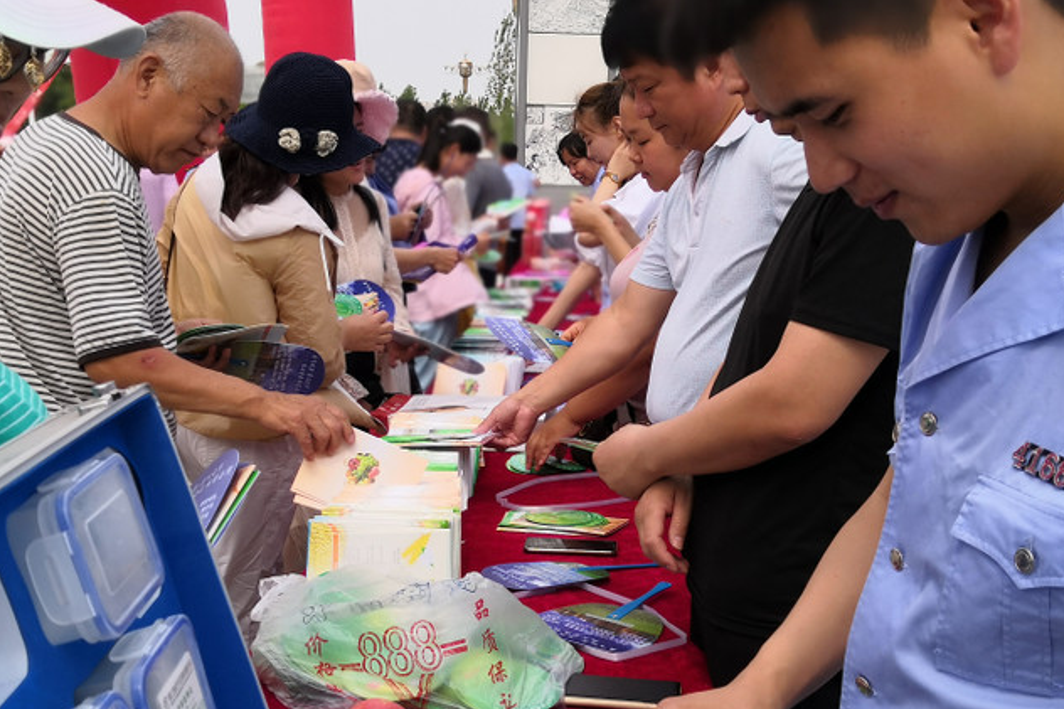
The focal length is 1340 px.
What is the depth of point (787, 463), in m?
1.437
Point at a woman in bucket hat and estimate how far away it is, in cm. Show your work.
Position in the image: (265, 277)
Edge pixels: (236, 617), (287, 58)
Span in the image = sqrt((287 - 236)^2 + (617 - 58)^2) = 561 px
Physical span: about 94.6 cm
Depth = focal length * physical span / span in the image = 1340 * 94.6 / 561 = 226.0 cm
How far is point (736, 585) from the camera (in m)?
1.437
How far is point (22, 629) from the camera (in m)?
0.760
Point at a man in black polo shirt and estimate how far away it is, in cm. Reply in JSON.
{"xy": [778, 460], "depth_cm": 144.4}
